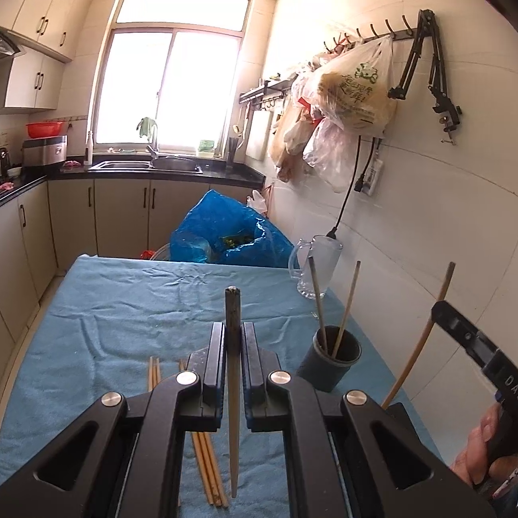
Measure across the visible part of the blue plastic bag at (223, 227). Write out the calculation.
Real size ≈ 37.2 cm
Endpoints: (180, 224), (280, 231)
Apparent size = √((280 - 180)² + (231 - 224)²) = 100 px
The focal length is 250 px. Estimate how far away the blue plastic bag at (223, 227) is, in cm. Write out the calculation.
Distance = focal length × real size / apparent size = 250 × 37.2 / 100 = 93.0 cm
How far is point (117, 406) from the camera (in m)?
0.062
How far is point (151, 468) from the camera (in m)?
0.041
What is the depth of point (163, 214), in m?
1.472
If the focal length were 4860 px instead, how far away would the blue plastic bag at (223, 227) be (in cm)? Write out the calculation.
Distance = focal length × real size / apparent size = 4860 × 37.2 / 100 = 1807.9 cm
